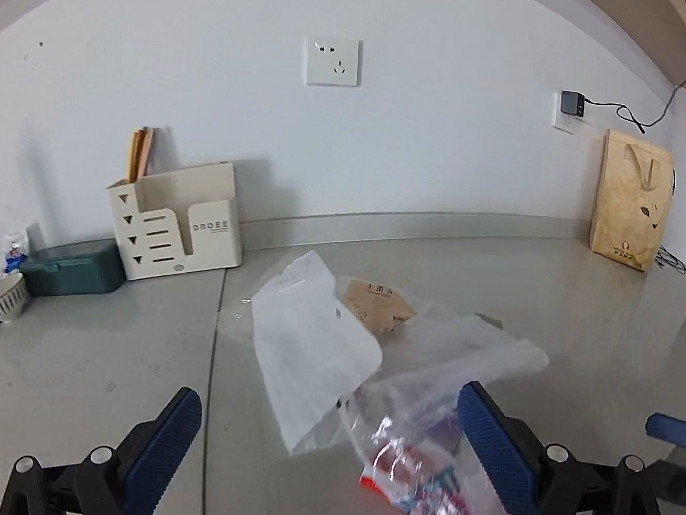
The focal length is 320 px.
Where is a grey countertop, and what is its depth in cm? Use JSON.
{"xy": [72, 366], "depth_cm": 30.3}
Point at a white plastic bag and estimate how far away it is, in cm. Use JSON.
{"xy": [310, 356], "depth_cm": 26.4}
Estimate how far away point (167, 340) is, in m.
0.359
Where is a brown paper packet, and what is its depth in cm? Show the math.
Pixel: (380, 307)
Endpoints: (353, 278), (397, 327)
Span in the image = sqrt((397 - 353)^2 + (327 - 278)^2) = 66 px
Actual span: about 7.1 cm
Distance = focal length * actual span / span in the image = 320 * 7.1 / 66 = 34.4 cm
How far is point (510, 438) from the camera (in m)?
0.073
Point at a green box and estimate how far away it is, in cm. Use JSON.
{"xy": [72, 276], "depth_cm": 41.9}
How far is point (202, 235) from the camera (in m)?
0.469
